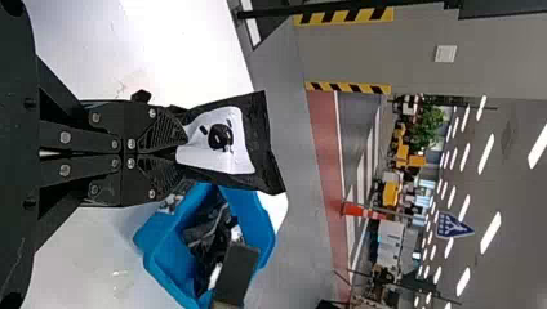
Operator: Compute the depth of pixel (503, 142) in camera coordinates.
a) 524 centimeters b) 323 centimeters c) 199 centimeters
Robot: a) 524 centimeters
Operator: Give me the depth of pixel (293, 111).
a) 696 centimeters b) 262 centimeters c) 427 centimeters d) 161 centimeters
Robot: b) 262 centimeters
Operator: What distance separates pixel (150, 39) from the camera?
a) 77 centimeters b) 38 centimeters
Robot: b) 38 centimeters
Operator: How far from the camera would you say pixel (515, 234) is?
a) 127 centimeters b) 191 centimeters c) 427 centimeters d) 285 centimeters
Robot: c) 427 centimeters
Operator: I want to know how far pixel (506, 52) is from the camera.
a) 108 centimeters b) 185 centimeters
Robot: b) 185 centimeters
